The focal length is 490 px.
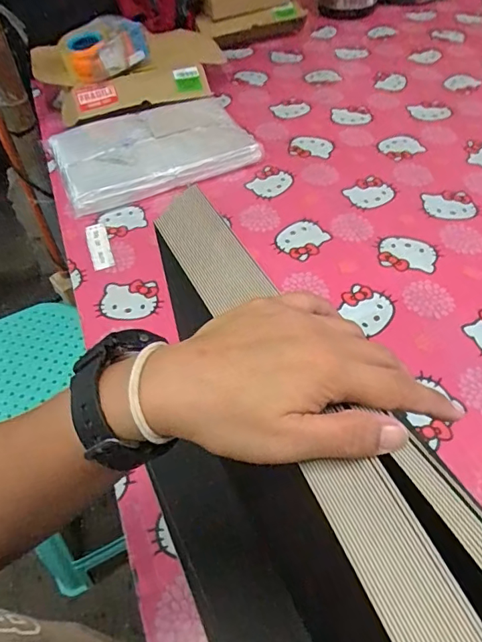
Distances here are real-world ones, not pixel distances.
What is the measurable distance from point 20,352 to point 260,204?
555 mm

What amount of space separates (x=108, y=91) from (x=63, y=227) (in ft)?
0.97

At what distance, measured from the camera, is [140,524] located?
48.0cm

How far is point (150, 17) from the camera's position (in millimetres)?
1135

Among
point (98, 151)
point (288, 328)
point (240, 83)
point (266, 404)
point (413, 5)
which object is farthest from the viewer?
point (413, 5)

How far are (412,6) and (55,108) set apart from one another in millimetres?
992

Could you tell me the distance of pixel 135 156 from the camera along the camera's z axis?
826 millimetres

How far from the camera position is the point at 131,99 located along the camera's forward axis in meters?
0.95

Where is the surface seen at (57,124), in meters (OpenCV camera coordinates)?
(-0.416, -0.447, 1.113)

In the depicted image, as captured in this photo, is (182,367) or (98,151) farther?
(98,151)

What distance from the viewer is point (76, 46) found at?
3.209 ft

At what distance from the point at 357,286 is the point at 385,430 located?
470 millimetres

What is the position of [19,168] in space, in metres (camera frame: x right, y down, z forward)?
(-0.471, -0.324, 1.045)

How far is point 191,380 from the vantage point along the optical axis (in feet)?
0.70

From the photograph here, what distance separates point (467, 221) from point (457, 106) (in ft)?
1.18

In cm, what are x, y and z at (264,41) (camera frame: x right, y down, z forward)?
(5.9, -69.0, 121.1)

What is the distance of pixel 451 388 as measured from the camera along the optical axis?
56.4 cm

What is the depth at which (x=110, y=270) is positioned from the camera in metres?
0.72

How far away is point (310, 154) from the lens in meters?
0.90

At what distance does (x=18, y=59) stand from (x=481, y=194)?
3.059 ft

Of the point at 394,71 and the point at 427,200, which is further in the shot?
the point at 394,71

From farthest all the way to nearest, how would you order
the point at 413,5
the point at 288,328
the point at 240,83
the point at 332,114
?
the point at 413,5 > the point at 240,83 > the point at 332,114 > the point at 288,328

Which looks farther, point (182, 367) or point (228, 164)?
point (228, 164)
